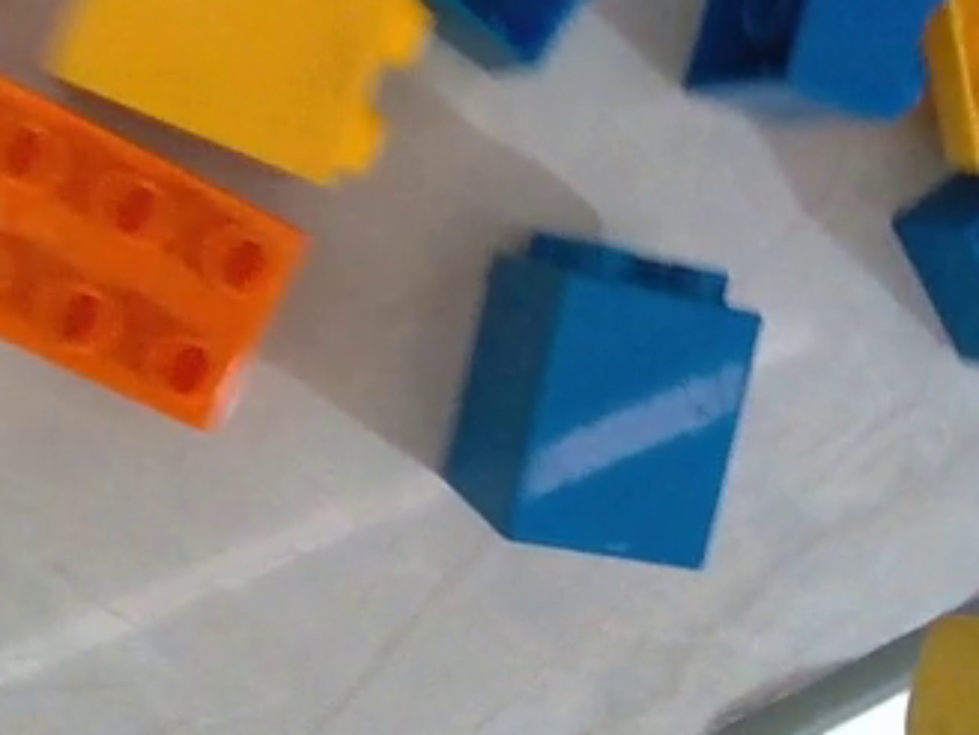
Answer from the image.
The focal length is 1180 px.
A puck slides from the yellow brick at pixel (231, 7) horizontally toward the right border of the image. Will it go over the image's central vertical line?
Yes.
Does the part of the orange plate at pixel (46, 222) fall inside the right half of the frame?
No.
